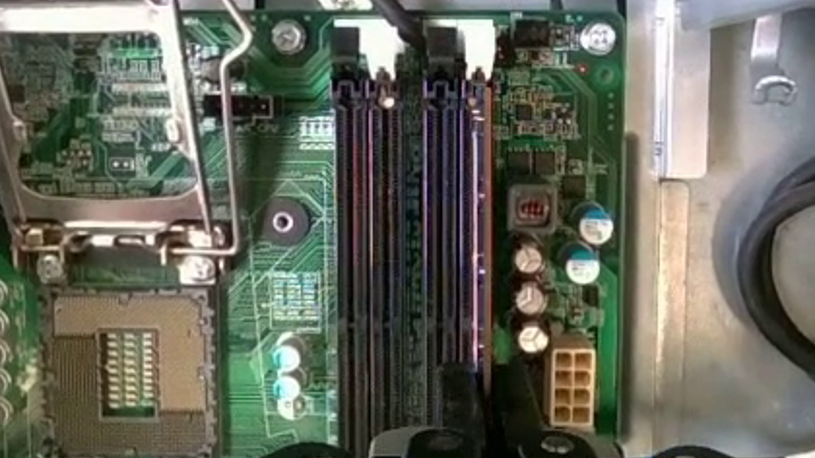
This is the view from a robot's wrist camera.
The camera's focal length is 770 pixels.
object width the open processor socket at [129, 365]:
1.6 inches
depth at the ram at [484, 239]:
6.7 inches
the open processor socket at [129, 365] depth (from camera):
7.3 inches
